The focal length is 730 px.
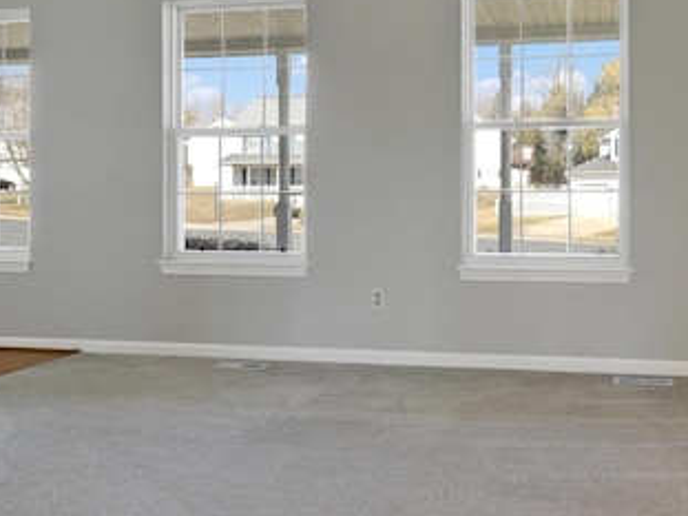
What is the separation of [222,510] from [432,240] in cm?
228

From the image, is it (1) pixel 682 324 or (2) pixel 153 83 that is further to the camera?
(2) pixel 153 83

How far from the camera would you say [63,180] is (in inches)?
202

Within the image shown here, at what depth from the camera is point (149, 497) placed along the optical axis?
264 centimetres

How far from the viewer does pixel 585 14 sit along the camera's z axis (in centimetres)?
411

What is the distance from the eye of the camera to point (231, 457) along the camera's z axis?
119 inches

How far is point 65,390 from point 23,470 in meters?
1.24

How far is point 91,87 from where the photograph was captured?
5006 millimetres

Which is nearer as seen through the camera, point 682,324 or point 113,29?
point 682,324

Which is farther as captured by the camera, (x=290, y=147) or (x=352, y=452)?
(x=290, y=147)

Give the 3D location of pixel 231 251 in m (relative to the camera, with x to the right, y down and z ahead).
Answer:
(-0.71, -0.05, 4.94)

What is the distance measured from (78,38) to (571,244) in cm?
344

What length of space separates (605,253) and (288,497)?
249 centimetres

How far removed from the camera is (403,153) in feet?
14.4

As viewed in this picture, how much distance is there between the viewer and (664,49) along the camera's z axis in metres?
3.88

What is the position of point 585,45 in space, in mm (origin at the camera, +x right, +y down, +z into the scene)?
(1423, -1254, 4125)

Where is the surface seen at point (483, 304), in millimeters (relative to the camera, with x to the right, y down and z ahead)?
(837, 274, 4328)

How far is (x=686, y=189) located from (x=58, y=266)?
158 inches

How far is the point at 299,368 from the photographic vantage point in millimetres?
4496

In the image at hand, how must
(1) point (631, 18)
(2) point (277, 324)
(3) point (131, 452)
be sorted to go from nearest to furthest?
(3) point (131, 452), (1) point (631, 18), (2) point (277, 324)

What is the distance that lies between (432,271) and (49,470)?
2.27 meters

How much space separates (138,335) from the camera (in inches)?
199

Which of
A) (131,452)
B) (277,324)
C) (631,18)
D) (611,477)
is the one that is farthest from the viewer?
(277,324)
